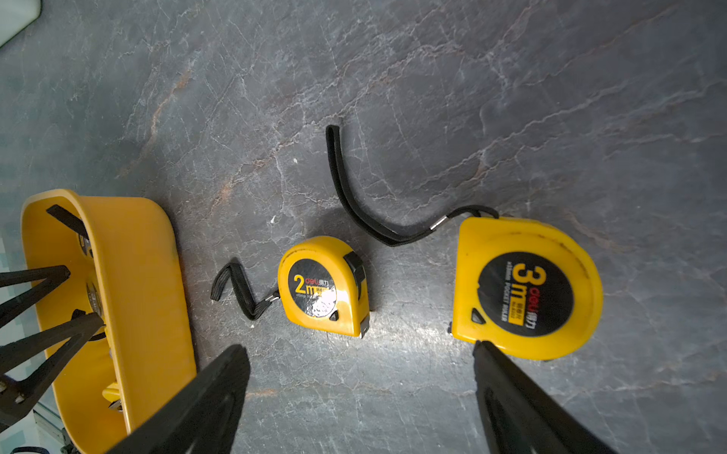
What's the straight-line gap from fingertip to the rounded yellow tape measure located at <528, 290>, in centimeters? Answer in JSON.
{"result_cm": 7.7}

